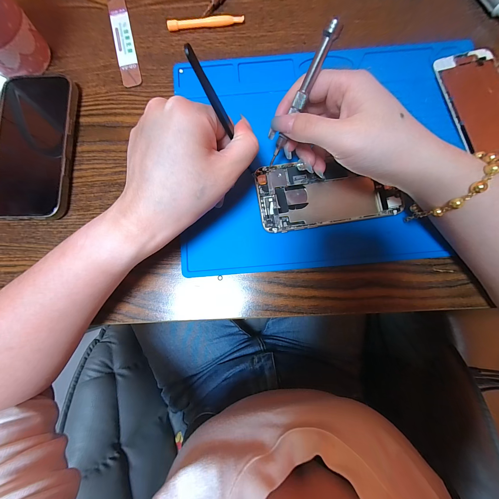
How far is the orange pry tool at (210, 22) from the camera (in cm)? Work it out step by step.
Opposite edges: (166, 26), (244, 18)
Actual span parallel to the image plane ≈ 8.6 cm
Span in the image = sqrt((244 - 166)^2 + (26 - 18)^2) = 78 px
Focal length ≈ 220 px
Distance = focal length * actual span / span in the image = 220 * 8.6 / 78 = 24.3 cm
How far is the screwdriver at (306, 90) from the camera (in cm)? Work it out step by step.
Opposite edges: (338, 18), (270, 162)
Actual span parallel to the image plane ≈ 12.9 cm
Span in the image = sqrt((338 - 270)^2 + (162 - 18)^2) = 159 px
Distance = focal length * actual span / span in the image = 220 * 12.9 / 159 = 17.8 cm
